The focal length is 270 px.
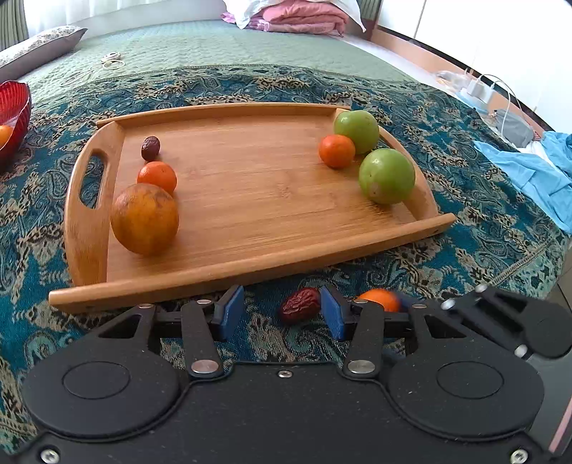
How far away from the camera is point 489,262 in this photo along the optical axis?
241 millimetres

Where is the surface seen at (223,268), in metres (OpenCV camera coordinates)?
(-0.039, 0.028, 0.168)

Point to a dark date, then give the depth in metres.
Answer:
(150, 148), 0.242 metres

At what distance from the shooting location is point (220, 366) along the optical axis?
6.0 centimetres

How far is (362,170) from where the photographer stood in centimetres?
24.9

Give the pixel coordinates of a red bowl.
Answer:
(13,118)

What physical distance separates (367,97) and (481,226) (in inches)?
14.89

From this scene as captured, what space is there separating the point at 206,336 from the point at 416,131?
1.594 feet

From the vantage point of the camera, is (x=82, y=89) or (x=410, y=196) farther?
(x=82, y=89)

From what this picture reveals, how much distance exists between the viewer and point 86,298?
13.3 cm

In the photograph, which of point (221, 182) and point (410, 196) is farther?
point (410, 196)

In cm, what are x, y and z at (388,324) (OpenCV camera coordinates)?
(3.9, 3.7, 8.9)

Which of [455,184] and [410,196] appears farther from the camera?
[455,184]

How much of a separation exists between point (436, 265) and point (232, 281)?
19.3 centimetres

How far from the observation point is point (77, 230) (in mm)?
157

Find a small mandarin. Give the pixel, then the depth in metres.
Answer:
(157,177), 0.201 metres

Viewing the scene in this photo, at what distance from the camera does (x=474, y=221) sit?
28.6 centimetres

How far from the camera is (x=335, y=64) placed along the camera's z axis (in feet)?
2.216

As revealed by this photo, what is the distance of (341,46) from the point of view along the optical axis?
0.950 m

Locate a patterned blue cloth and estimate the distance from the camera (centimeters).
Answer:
(483, 228), 28.2 centimeters

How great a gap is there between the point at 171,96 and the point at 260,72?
0.218 m
